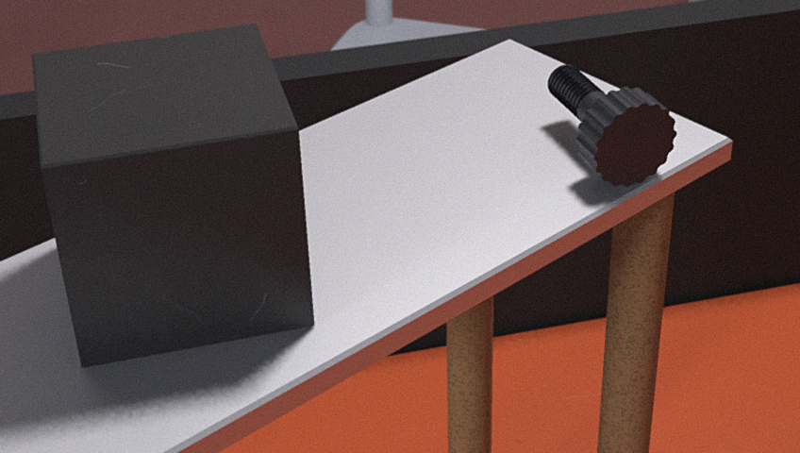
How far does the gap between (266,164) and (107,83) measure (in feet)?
0.143

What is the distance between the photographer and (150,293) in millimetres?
291

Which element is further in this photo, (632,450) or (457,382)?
(457,382)

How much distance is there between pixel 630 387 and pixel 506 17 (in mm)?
2151

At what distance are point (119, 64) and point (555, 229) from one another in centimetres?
11.2

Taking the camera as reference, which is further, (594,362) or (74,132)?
(594,362)

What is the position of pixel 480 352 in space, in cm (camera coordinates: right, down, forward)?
(2.7, 4.2, 45.8)

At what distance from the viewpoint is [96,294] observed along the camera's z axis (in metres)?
0.288

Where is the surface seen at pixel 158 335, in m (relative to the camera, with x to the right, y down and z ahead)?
(-0.053, 0.024, 0.298)

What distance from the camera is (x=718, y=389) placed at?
588mm

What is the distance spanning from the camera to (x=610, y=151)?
34.4cm

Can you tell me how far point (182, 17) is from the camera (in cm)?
254.2

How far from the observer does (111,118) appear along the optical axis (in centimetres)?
28.4

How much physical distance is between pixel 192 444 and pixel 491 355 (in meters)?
0.199

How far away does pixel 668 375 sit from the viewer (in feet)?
1.959

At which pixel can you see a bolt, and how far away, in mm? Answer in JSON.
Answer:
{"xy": [615, 126], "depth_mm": 340}

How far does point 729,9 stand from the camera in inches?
22.49

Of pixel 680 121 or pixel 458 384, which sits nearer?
pixel 680 121
